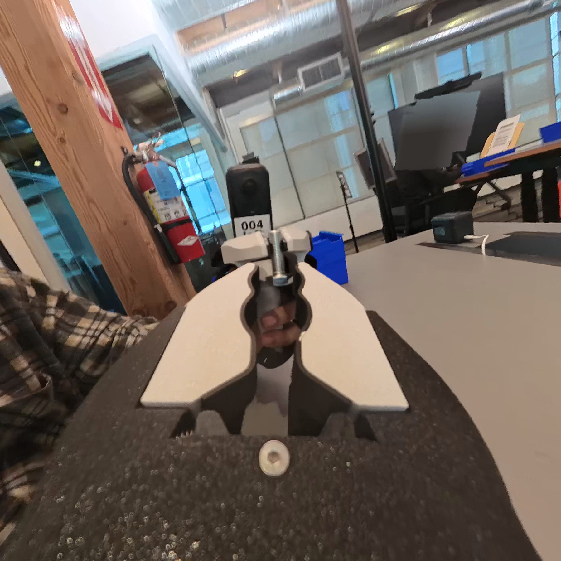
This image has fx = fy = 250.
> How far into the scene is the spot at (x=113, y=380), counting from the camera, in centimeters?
Relative to the camera, the spot at (x=113, y=380) sits at a depth of 6.6 centimeters.
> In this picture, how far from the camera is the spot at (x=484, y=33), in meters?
From the lens, the spot at (x=484, y=33) is about 4.682 meters away.
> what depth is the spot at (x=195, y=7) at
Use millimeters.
Relative to the camera, the spot at (x=195, y=7) sits at a depth of 2145 millimeters.
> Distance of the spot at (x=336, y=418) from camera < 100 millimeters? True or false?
true
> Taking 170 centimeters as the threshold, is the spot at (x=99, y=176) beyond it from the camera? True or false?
false
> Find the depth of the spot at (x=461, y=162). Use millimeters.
In this image, the depth of the spot at (x=461, y=162) is roughly 2434 millimeters.
